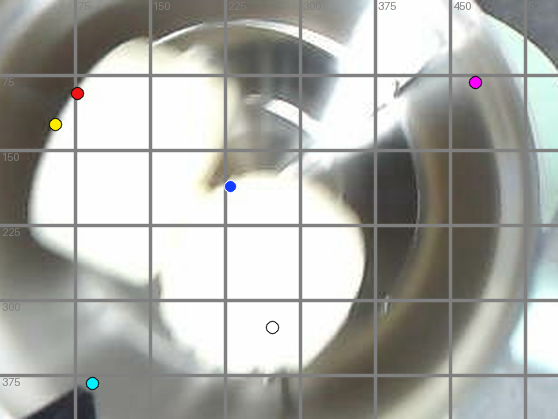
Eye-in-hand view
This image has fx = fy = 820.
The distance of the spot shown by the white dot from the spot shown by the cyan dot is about 4.8 centimeters.
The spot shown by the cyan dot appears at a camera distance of 21.4 centimeters.
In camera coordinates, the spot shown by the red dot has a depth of 21.0 centimeters.
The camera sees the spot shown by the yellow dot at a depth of 21.4 centimeters.
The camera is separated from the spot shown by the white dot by 21.3 centimeters.
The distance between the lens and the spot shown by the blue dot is 21.3 centimeters.
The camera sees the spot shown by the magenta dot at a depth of 19.0 centimeters.
